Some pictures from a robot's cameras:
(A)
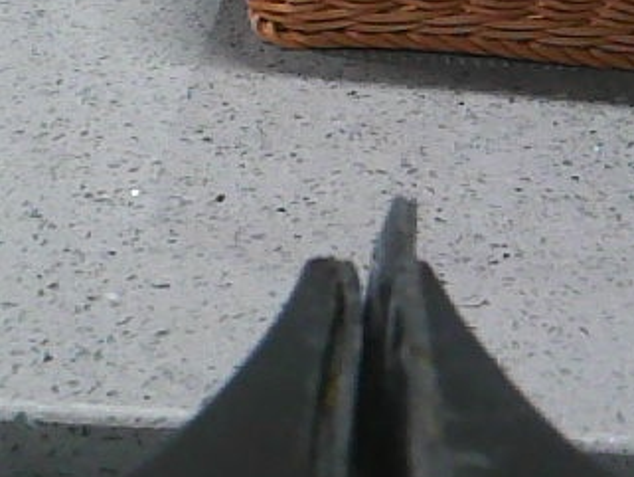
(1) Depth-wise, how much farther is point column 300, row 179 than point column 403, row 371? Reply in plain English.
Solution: In this image, point column 300, row 179 is behind point column 403, row 371 by roughly 6.4 inches.
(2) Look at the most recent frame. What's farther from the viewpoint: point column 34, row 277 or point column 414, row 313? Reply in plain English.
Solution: Of point column 34, row 277 and point column 414, row 313, the more remote from the camera is point column 34, row 277.
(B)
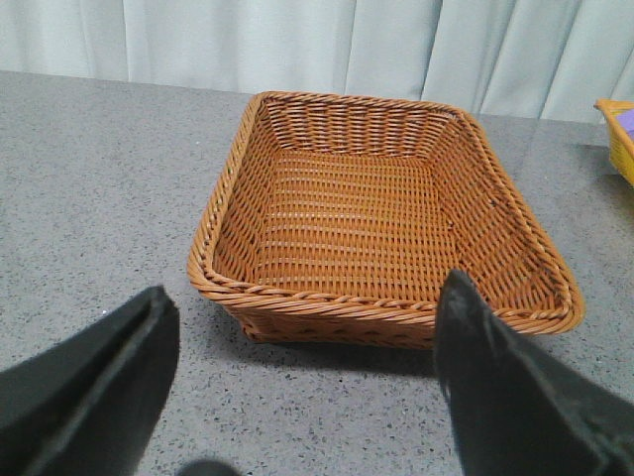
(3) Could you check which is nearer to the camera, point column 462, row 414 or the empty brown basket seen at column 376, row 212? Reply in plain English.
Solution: Checking point column 462, row 414 against the empty brown basket seen at column 376, row 212, the one with less depth is point column 462, row 414.
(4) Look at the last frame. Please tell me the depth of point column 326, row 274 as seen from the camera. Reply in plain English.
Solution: The distance from the camera to point column 326, row 274 comes out to 14.9 inches.
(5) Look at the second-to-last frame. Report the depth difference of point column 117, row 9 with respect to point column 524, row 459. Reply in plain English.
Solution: Relative to point column 524, row 459, point column 117, row 9 is further back by 10.0 inches.
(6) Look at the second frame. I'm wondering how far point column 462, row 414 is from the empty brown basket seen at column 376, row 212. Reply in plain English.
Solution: From the empty brown basket seen at column 376, row 212 to point column 462, row 414 it is 14.4 inches.
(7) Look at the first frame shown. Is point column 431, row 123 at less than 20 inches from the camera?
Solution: Yes
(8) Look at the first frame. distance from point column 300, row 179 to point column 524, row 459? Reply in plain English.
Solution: Straight-line distance, point column 300, row 179 to point column 524, row 459: 7.2 inches.
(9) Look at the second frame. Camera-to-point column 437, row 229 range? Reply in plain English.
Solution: The picture puts point column 437, row 229 at a depth of 17.5 inches.
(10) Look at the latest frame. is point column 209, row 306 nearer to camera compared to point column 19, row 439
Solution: No
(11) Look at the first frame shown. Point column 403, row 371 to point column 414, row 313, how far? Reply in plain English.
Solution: The distance of point column 403, row 371 from point column 414, row 313 is about 0.4 inches.
